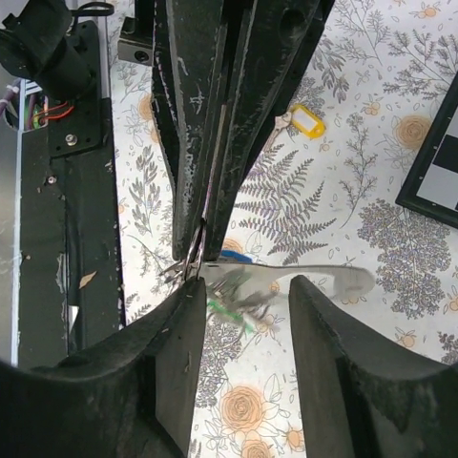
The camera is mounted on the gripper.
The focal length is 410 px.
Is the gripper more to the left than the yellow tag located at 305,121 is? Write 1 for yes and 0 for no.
1
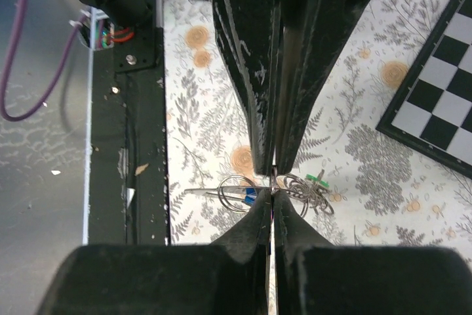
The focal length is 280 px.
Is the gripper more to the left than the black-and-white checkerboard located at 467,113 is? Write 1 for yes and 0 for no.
1
